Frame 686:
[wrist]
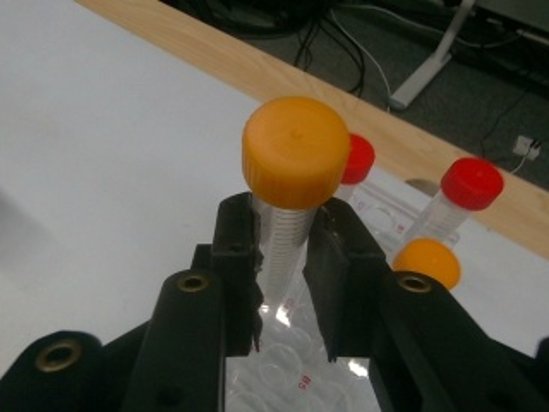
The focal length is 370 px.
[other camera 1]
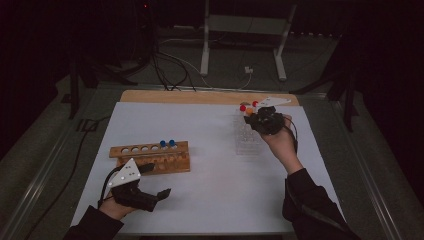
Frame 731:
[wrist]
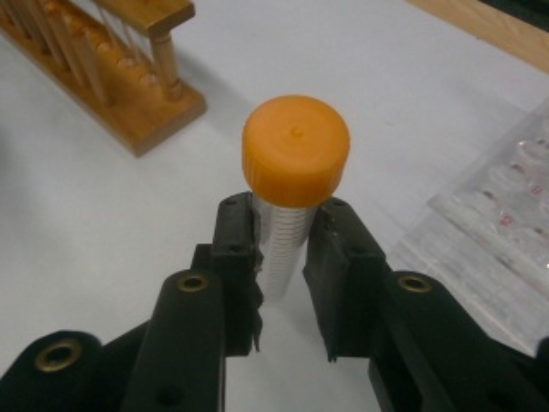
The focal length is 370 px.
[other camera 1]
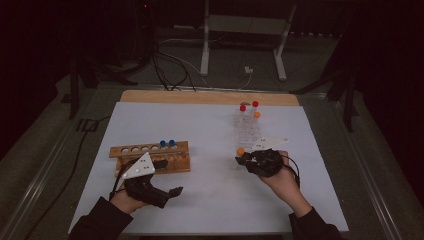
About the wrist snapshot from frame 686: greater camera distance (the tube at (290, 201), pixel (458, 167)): pixel (458, 167)
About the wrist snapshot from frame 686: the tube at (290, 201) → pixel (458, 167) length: 12.0 cm
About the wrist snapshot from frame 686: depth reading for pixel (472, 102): 143.1 cm
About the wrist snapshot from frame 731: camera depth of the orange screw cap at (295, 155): 5.9 cm
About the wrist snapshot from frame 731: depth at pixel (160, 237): 22.6 cm
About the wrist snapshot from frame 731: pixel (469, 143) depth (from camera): 28.2 cm
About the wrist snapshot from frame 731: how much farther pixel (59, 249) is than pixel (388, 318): 14.7 cm
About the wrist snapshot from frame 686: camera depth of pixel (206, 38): 44.7 cm
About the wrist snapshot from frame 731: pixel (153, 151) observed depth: 26.2 cm
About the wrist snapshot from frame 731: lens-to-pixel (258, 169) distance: 6.0 cm
